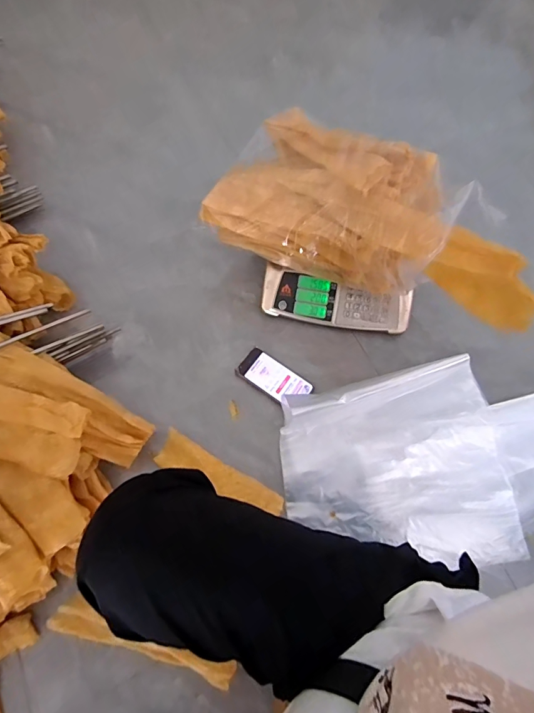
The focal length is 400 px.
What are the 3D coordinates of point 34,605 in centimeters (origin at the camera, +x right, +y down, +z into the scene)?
(-37.2, 39.7, 65.6)

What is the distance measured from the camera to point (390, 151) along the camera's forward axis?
2.228ft

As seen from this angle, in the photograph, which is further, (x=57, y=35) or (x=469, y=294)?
(x=57, y=35)

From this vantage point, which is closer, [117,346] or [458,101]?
[117,346]

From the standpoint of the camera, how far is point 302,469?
0.775 metres

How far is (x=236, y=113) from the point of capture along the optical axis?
1.136 meters

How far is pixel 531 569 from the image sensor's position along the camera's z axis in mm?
740

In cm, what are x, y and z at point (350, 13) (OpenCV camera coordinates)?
(28.4, -115.9, 129.5)

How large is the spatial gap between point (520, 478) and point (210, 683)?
670 millimetres

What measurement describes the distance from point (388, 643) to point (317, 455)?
42.0cm

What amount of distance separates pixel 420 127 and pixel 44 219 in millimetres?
1062

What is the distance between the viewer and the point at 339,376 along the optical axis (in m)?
0.882

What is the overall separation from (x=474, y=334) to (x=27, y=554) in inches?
37.50

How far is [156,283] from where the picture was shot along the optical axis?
915mm

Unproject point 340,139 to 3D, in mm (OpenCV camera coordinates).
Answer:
(139, -409, 730)

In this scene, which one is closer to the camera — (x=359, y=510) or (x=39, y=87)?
(x=359, y=510)

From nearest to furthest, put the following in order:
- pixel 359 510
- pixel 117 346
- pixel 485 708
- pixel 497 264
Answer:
pixel 485 708, pixel 497 264, pixel 359 510, pixel 117 346

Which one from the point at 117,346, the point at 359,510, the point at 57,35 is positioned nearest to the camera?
the point at 359,510

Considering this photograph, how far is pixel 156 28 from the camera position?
4.432 ft

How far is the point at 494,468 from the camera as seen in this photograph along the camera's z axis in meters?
0.798

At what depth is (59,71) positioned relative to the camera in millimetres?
1260

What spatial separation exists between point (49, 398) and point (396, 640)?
61.6 centimetres

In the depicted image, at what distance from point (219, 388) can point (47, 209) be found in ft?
1.972
